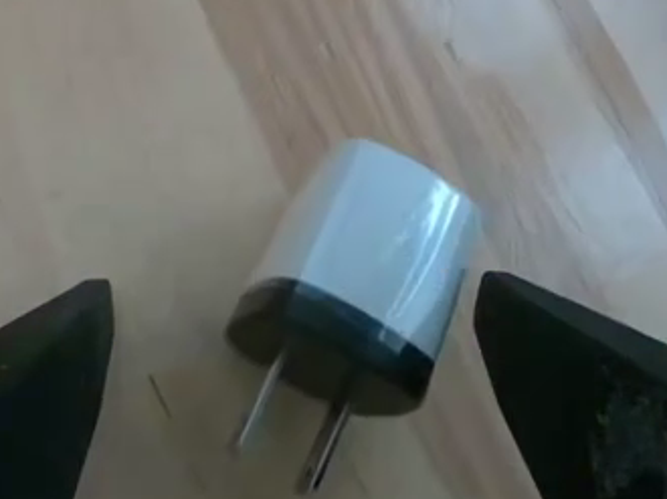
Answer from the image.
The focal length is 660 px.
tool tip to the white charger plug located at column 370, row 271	1.7 cm
